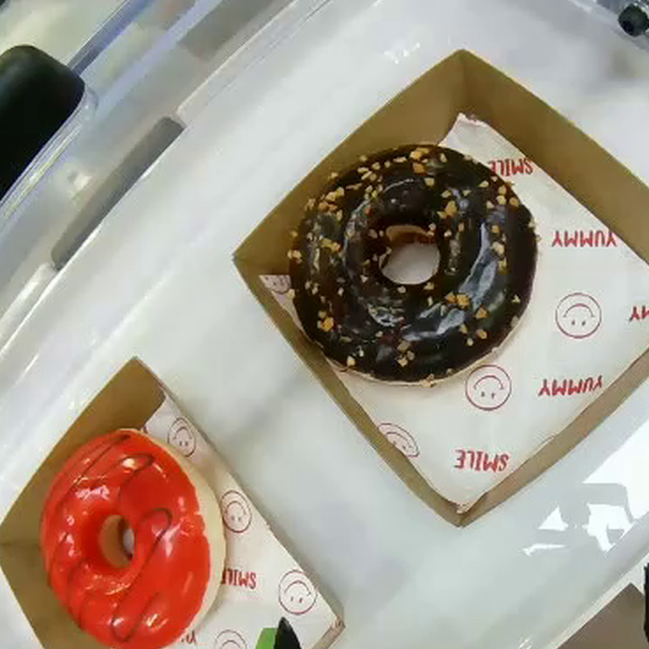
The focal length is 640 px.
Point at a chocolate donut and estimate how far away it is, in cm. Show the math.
Pixel: (392, 330)
Opposite edges: (290, 263), (535, 263)
Span in pixels = 535 - 290 = 245 px
True span: about 9.2 cm
Depth = focal length * true span / span in pixels = 640 * 9.2 / 245 = 24.0 cm
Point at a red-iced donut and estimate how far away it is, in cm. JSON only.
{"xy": [120, 484], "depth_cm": 24.2}
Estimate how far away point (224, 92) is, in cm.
28.0
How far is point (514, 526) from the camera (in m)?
0.23
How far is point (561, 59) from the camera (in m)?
0.25
